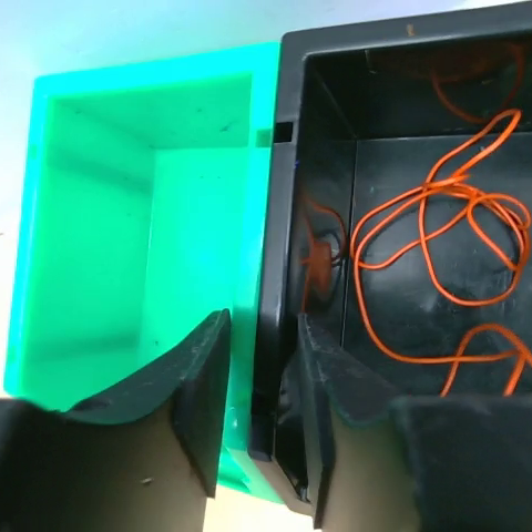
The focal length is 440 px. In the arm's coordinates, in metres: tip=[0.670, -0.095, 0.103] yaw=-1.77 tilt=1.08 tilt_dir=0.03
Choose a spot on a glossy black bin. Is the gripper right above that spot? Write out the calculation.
Glossy black bin: pixel (324, 166)
Spot straight below the gripper: (264, 319)
Offset right in the picture ≈ 0.017 m
Offset up in the picture ≈ 0.058 m
Picture right, in the arm's axes = (cos(yaw), sin(yaw)) = (cos(-1.77), sin(-1.77)) = (-0.198, -0.980)
Picture up, in the arm's axes = (-sin(yaw), cos(yaw)) = (0.980, -0.198)
Move = offset right * picture right + offset up * picture up = 0.017 * (-0.198, -0.980) + 0.058 * (0.980, -0.198) = (0.053, -0.028) m
New position = tip + move = (0.670, -0.095) + (0.053, -0.028) = (0.723, -0.123) m
Length of the move = sqrt(0.053^2 + (-0.028)^2) = 0.060 m
Lined up (within 0.02 m)? 0.060 >= 0.02, so no
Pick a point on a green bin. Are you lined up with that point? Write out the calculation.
Green bin: pixel (146, 223)
Spot straight below the gripper: (264, 319)
Offset right in the picture ≈ -0.104 m
Offset up in the picture ≈ 0.060 m
Picture right, in the arm's axes = (cos(yaw), sin(yaw)) = (cos(-1.77), sin(-1.77)) = (-0.198, -0.980)
Picture up, in the arm's axes = (-sin(yaw), cos(yaw)) = (0.980, -0.198)
Move = offset right * picture right + offset up * picture up = -0.104 * (-0.198, -0.980) + 0.060 * (0.980, -0.198) = (0.079, 0.090) m
New position = tip + move = (0.670, -0.095) + (0.079, 0.090) = (0.749, -0.005) m
Length of the move = sqrt(0.079^2 + 0.090^2) = 0.120 m
Lined up (within 0.02 m)? 0.120 >= 0.02, so no
